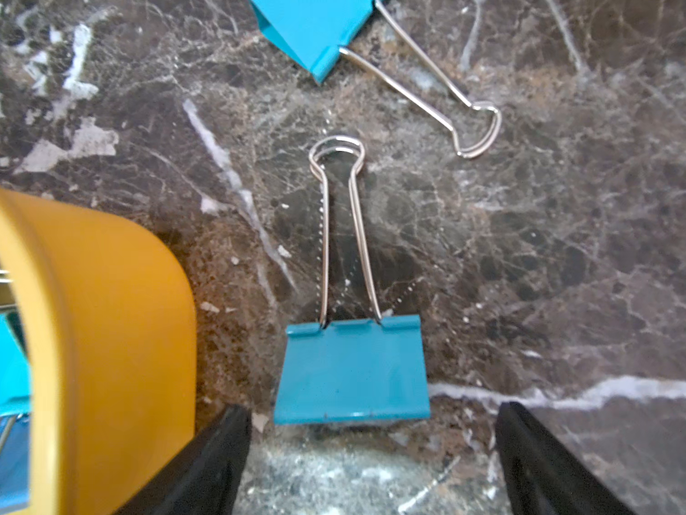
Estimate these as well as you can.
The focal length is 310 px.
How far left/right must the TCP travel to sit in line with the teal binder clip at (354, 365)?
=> 0.5 centimeters left
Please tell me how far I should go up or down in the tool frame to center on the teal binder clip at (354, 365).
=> 0.7 centimeters up
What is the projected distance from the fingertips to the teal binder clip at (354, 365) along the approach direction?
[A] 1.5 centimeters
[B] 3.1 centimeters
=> A
